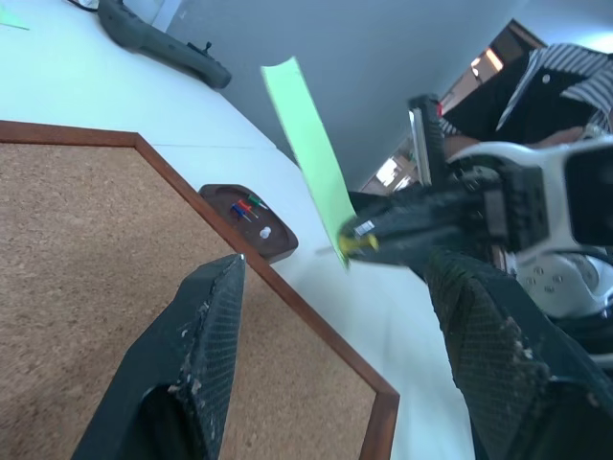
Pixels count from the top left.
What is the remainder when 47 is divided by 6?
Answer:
The remainder is 5, since 6 times 7 is 42.
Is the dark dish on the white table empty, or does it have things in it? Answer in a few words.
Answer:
It has things in it
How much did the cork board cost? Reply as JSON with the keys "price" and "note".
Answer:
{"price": null, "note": "The photo can't show what the cork board cost."}
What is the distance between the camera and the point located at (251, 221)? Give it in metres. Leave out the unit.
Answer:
0.348
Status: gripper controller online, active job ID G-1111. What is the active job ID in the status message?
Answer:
The active job ID is G-1111.
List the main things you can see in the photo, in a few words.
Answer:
Cork board, green paper strip, pushpins, dark dish, robot arm, white table
